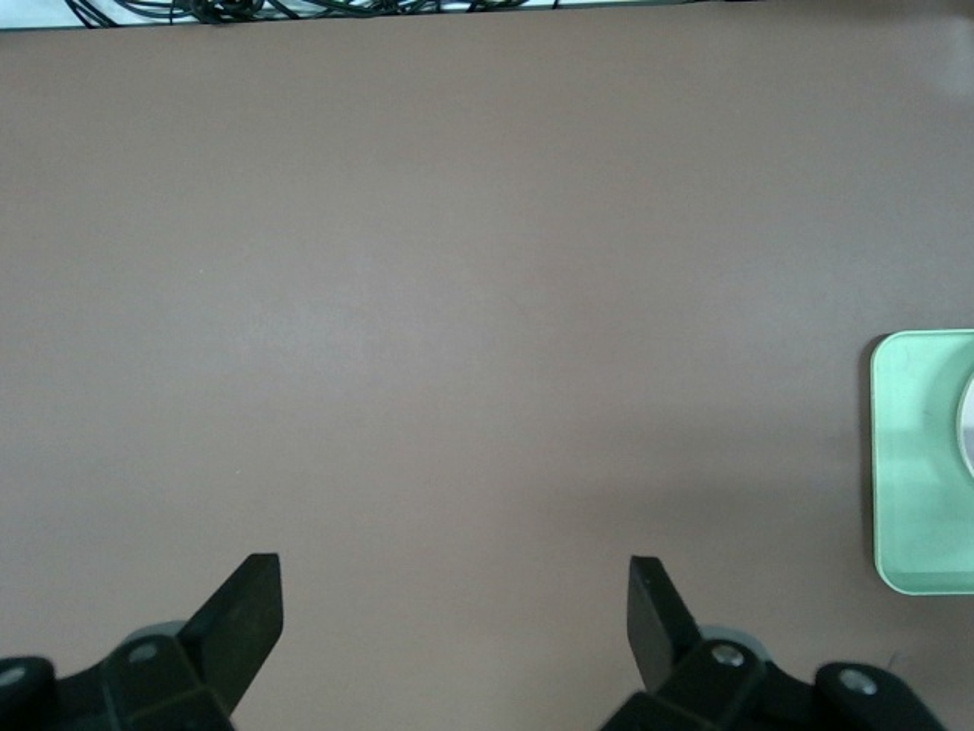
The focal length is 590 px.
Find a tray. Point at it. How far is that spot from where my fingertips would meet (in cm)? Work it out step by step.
Where the fingertips would meet: pixel (454, 595), depth ~ 16.4 cm
Tray: pixel (924, 459), depth ~ 58.5 cm
Forward = object depth - fingertip depth = 58.5 - 16.4 = 42.1 cm
Right of the fingertips ~ 44.4 cm
Down from the fingertips ~ 2.5 cm
Total distance = sqrt(forward**2 + right**2 + down**2) = sqrt(42.1**2 + 44.4**2 + 2.5**2) = 61.2 cm
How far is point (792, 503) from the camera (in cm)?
59.4
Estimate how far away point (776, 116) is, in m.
0.594
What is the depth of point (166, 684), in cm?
9.5
